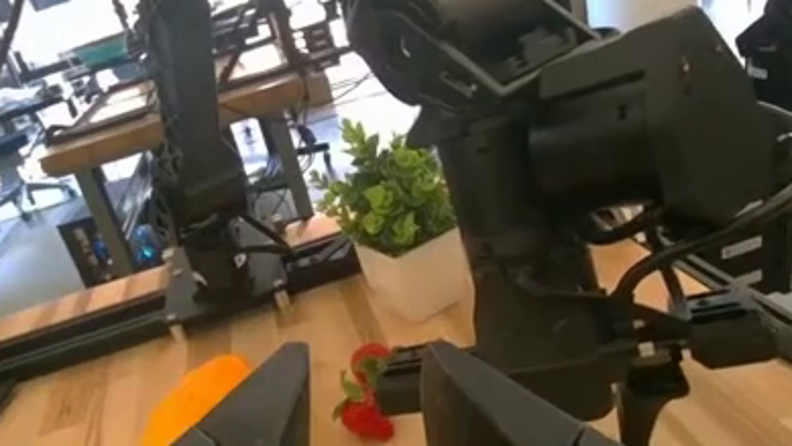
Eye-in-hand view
Distance, please: fingertips to the strawberry at (359, 420). (in millimetres) Leave out the unit.
333
